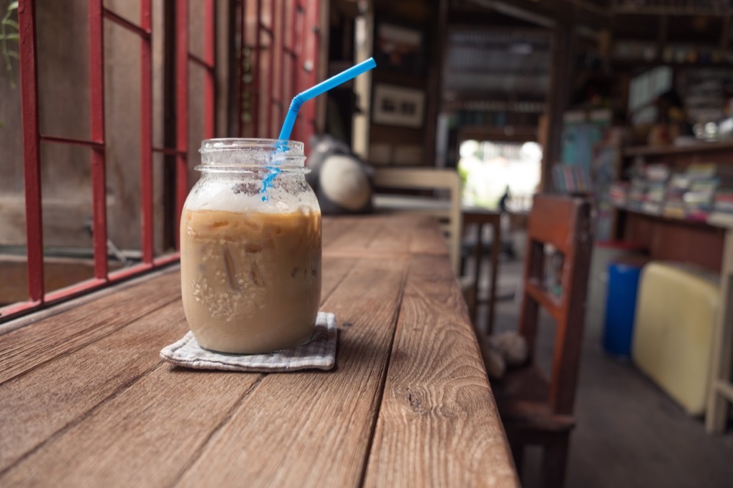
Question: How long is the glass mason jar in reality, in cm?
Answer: Approximately 12.8 cm.

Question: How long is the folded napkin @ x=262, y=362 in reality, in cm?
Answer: Approximately 10.4 cm.

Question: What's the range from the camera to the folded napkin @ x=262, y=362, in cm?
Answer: It's about 44.6 cm away.

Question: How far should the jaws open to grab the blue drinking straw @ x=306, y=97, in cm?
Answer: Close to 0.6 cm.

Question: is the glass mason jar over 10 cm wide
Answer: Nope.

